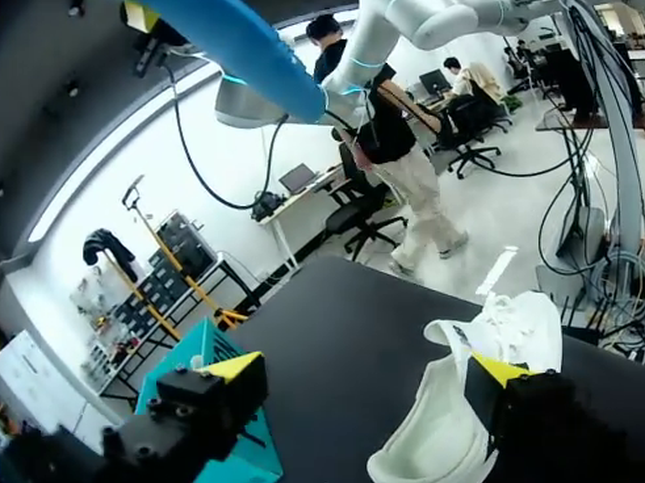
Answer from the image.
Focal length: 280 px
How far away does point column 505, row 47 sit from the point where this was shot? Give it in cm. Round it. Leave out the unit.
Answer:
388
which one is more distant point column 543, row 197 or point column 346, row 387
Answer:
point column 543, row 197
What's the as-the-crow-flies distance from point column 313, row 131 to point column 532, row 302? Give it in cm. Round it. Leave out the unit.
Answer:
334
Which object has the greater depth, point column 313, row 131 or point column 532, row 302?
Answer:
point column 313, row 131
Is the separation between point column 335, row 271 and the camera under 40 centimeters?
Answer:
no
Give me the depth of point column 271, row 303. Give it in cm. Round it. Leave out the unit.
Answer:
88
